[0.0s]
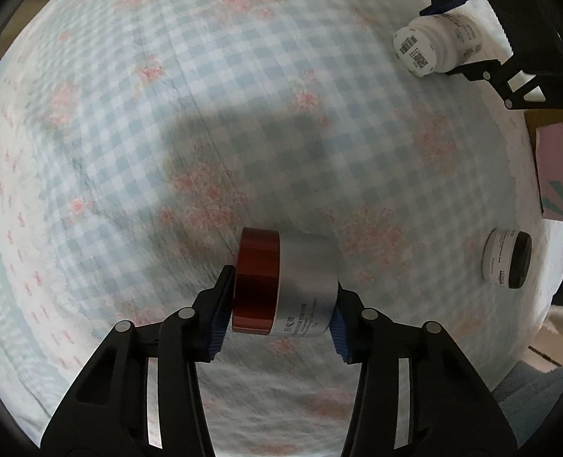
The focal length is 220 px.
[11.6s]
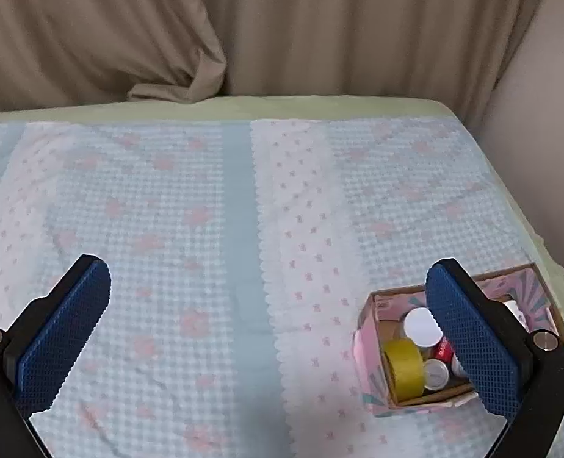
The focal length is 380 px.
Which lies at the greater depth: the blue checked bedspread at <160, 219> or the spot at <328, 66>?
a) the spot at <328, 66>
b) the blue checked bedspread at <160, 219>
a
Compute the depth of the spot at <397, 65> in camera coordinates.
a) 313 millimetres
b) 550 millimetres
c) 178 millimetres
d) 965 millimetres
d
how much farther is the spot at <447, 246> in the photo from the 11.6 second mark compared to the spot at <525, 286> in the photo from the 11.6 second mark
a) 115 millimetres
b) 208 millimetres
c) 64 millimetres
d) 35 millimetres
a
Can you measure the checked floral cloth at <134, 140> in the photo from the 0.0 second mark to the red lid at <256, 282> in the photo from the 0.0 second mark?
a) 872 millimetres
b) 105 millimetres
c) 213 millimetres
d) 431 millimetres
b
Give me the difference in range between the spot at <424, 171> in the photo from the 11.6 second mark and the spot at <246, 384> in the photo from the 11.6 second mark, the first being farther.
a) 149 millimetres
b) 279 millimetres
b
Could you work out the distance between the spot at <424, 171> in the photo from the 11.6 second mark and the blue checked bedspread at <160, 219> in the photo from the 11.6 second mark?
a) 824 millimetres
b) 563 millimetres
b
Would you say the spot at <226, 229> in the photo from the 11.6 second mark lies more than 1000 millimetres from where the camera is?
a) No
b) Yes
a
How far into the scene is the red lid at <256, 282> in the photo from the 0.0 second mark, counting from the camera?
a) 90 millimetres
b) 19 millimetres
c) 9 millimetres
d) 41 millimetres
a
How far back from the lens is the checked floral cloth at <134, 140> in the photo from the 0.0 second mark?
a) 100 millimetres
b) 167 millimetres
a
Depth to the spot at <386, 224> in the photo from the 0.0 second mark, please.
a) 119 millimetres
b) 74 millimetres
a
